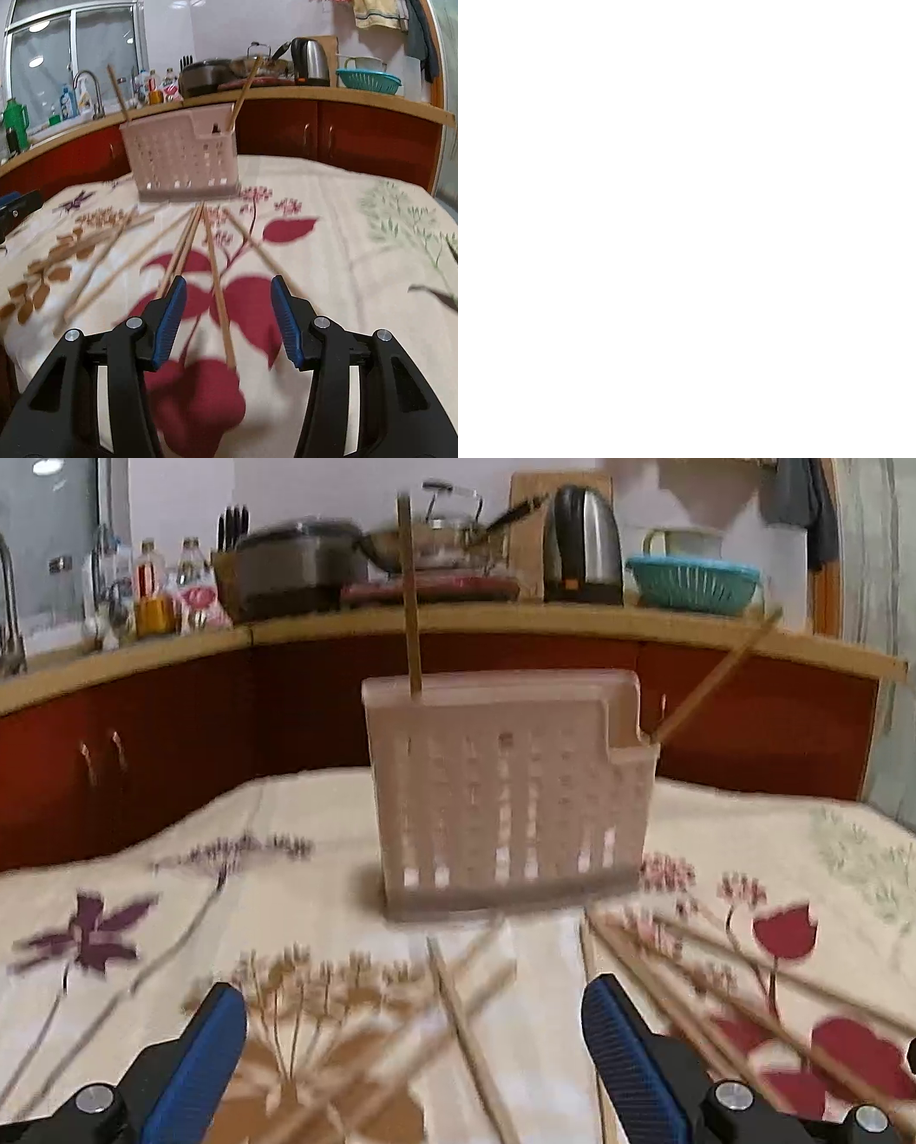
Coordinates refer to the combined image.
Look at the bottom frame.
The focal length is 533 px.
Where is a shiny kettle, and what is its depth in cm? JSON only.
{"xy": [583, 546], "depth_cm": 74.9}
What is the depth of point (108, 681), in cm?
70.4
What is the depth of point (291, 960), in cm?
31.4
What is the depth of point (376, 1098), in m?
0.220
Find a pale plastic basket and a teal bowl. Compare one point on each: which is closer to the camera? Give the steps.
Pale plastic basket: at (509, 797), depth ≈ 30.5 cm
Teal bowl: at (693, 584), depth ≈ 79.6 cm
Depths: 30.5 < 79.6
Closer: pale plastic basket
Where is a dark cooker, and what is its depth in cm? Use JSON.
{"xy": [306, 567], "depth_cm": 100.6}
